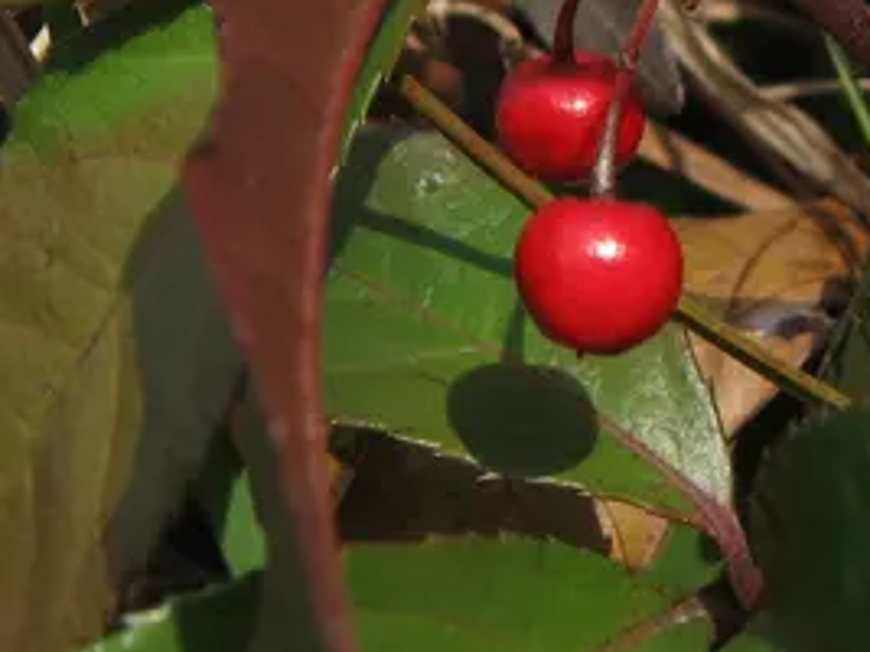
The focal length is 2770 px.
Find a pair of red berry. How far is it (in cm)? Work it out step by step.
Location: (601, 233)
Endpoints: (549, 57), (617, 350)
Apparent size = √((617 - 549)² + (350 - 57)²) = 301 px
Physical size ≈ 1.2 cm
Distance from the camera = focal length × physical size / apparent size = 2770 × 1.2 / 301 = 11.0 cm
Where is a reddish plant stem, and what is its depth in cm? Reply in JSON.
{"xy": [637, 50], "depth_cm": 11.2}
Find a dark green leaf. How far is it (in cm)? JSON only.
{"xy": [50, 370], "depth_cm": 11.3}
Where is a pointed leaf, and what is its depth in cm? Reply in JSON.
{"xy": [298, 112], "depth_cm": 9.8}
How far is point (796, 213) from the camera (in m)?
0.15
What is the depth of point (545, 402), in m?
0.12
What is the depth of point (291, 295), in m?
0.09
